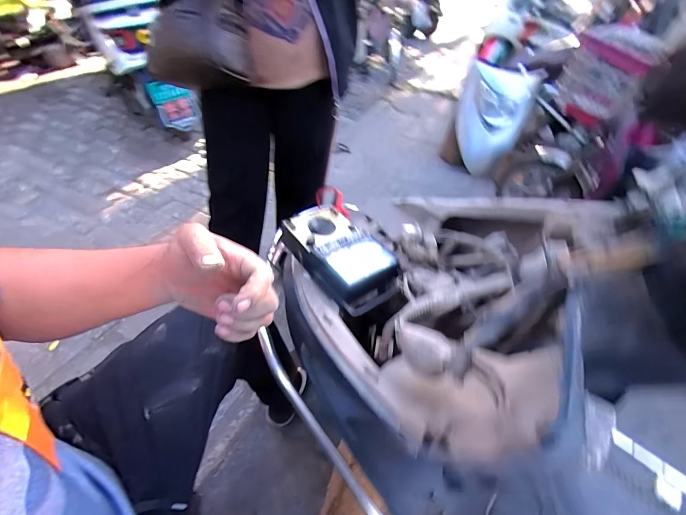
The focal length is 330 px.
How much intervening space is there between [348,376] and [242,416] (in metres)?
0.76

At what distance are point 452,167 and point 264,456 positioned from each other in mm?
1985

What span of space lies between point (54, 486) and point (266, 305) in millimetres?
204

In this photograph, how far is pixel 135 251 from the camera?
15.18 inches

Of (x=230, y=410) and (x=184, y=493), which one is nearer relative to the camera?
(x=184, y=493)

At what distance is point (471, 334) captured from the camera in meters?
0.23

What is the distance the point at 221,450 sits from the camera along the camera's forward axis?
893 millimetres

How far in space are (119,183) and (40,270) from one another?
1.70 m

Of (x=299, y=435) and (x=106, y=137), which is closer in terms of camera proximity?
(x=299, y=435)

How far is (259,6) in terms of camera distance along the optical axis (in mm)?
650

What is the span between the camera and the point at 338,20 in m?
0.75

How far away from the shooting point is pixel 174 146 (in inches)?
86.59

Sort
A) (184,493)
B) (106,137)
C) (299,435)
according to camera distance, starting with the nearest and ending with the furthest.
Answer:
(184,493)
(299,435)
(106,137)

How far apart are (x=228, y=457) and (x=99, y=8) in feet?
7.22

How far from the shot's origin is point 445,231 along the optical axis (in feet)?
1.57

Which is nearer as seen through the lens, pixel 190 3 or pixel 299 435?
pixel 190 3

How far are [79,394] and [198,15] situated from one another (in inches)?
26.68

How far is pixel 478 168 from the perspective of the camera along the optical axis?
7.157ft

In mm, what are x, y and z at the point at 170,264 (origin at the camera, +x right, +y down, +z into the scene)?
(-181, 8, 347)

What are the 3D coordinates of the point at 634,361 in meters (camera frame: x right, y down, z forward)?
(0.212, 0.075, 0.240)

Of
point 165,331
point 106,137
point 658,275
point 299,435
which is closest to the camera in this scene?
point 658,275

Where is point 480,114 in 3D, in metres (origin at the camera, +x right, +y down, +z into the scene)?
(0.848, -0.880, 2.027)

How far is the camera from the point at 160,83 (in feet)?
5.54
